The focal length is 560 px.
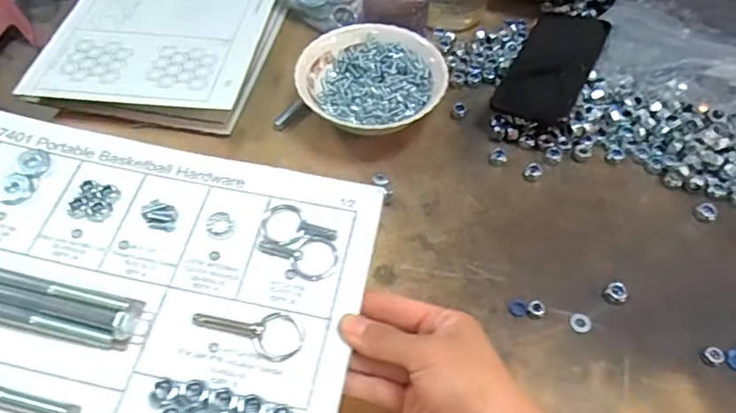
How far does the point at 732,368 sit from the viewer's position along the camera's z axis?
1.417 ft

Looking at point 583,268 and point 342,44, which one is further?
point 342,44

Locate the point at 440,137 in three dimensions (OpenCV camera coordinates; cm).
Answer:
(7.3, -7.0, 56.6)

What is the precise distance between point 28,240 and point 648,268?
1.580 feet

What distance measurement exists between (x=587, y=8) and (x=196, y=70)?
461mm

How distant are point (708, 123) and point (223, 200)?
46.4 centimetres

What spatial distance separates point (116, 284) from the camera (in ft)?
1.12

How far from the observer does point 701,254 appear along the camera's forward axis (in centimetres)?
49.8

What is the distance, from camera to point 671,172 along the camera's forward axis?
535 mm

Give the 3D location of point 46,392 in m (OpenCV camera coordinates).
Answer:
(-0.175, 0.101, 0.304)

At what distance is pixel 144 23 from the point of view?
0.63 meters

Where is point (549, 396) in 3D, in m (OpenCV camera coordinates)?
(0.135, 0.142, 0.416)

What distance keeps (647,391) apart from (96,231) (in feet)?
1.36

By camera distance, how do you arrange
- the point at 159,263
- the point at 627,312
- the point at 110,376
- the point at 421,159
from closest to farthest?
the point at 110,376 → the point at 159,263 → the point at 627,312 → the point at 421,159

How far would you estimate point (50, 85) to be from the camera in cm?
56.8

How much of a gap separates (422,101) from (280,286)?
0.28m

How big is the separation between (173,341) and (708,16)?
2.040 ft

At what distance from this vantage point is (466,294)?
1.541ft

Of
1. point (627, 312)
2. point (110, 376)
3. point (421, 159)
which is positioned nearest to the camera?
point (110, 376)

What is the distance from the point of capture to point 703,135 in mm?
539

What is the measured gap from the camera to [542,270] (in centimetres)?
48.5

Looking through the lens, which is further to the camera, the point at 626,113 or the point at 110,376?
the point at 626,113
